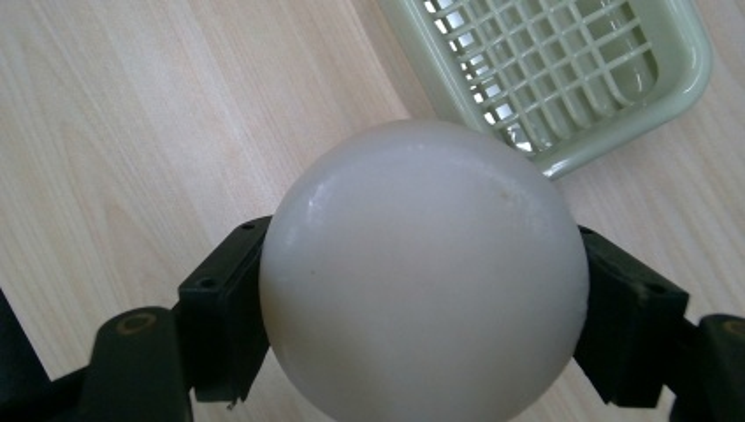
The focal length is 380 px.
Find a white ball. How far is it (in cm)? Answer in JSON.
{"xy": [426, 287], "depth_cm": 7.0}
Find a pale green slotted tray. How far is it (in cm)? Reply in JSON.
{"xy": [563, 74], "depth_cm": 14.8}
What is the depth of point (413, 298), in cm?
7.0
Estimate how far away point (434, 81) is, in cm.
13.8
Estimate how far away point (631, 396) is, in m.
0.07
